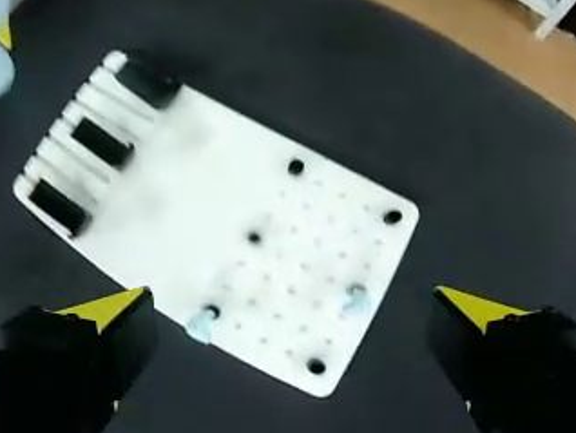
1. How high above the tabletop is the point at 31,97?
About 0.0 cm.
